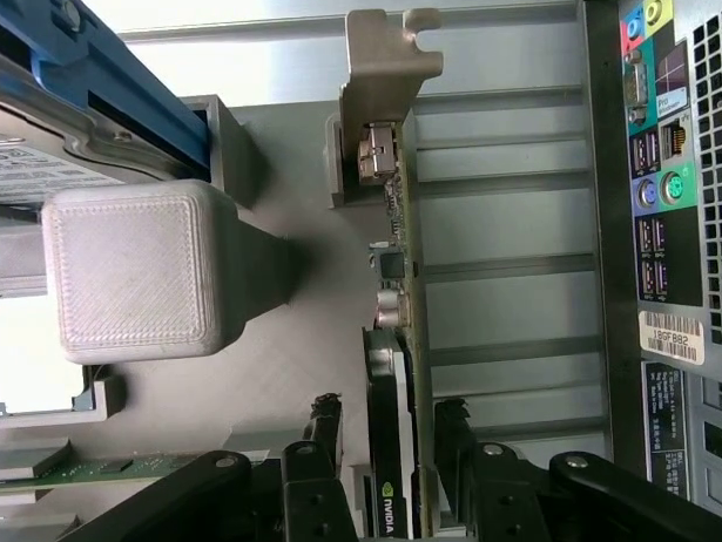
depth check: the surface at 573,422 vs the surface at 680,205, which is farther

the surface at 573,422

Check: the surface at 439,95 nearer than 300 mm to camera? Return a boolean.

true

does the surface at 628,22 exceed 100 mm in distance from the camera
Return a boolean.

true

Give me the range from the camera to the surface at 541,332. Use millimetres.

218 mm

